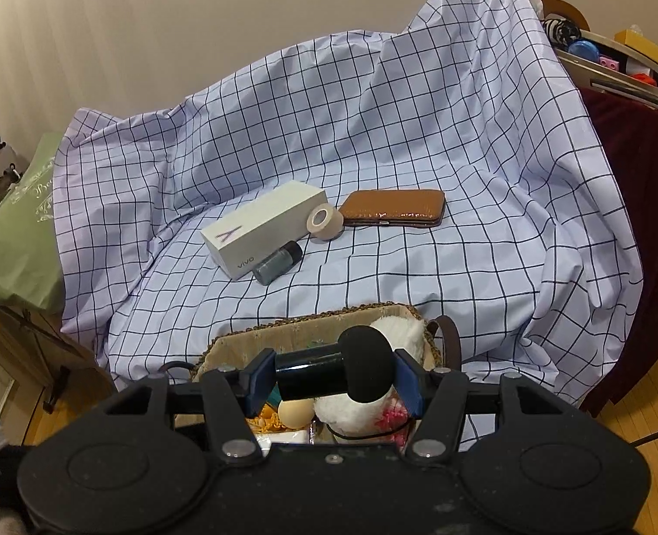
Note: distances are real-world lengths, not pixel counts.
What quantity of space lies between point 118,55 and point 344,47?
532 millimetres

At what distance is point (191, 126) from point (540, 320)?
28.07 inches

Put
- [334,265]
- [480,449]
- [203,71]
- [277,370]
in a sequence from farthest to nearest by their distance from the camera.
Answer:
[203,71]
[334,265]
[277,370]
[480,449]

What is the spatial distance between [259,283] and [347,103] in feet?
1.283

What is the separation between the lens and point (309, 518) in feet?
0.128

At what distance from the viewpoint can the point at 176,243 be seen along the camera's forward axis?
559 millimetres

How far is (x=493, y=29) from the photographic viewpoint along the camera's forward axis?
430 mm

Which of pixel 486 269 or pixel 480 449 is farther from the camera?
pixel 486 269

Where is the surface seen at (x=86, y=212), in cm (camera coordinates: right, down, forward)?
(-43.6, -10.2, 46.0)

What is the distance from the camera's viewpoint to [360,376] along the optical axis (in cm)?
12.8

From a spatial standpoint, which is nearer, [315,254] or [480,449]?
[480,449]

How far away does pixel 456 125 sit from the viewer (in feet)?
1.693

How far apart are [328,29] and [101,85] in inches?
21.99

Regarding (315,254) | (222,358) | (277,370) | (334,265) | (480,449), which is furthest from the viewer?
(315,254)

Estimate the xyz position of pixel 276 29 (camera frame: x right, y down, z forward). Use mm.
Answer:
(-110, -485, 528)

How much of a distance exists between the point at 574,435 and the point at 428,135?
59.2cm

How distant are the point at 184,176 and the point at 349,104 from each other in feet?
1.218

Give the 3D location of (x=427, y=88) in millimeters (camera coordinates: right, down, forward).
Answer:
(175, -323, 506)

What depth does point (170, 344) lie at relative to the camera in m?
0.381

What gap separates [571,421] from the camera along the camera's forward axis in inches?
2.08

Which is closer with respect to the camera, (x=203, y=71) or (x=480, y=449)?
(x=480, y=449)

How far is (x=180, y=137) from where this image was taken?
646mm

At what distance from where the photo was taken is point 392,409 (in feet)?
0.770
